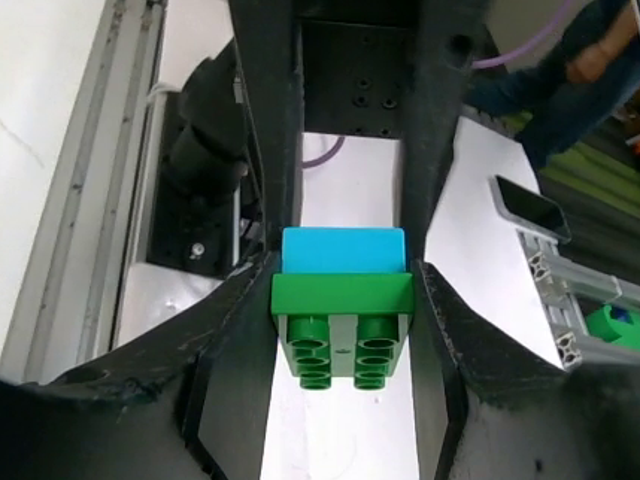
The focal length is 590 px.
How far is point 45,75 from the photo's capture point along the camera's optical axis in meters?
0.517

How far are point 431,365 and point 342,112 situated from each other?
5.48 inches

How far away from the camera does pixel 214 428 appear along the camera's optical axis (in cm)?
8.2

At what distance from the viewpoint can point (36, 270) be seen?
1.403ft

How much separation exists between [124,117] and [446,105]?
1.539ft

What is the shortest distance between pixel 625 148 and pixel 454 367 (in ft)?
15.984

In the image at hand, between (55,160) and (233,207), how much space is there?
0.483 ft

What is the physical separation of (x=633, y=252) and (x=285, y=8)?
3663mm

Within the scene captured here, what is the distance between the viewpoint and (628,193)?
3807 mm

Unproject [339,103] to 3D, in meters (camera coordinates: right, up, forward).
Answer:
(0.007, 0.048, 0.205)

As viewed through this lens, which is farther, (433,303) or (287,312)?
(287,312)

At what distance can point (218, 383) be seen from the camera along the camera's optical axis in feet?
0.278

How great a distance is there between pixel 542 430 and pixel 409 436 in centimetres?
50.1

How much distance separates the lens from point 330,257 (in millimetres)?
143

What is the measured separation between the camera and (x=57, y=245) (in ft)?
1.478

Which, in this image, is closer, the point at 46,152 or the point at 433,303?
the point at 433,303

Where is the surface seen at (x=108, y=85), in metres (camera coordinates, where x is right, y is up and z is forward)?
(-0.203, 0.149, 0.572)

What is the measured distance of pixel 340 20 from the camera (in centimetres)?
17.6

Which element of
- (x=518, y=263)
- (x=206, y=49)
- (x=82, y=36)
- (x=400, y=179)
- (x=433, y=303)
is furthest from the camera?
(x=518, y=263)

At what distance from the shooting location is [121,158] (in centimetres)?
53.3

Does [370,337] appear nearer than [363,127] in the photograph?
Yes

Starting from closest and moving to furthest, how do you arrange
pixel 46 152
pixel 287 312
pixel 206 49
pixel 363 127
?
1. pixel 287 312
2. pixel 363 127
3. pixel 46 152
4. pixel 206 49

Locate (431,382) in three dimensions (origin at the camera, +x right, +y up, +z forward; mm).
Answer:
(16, -21, 85)
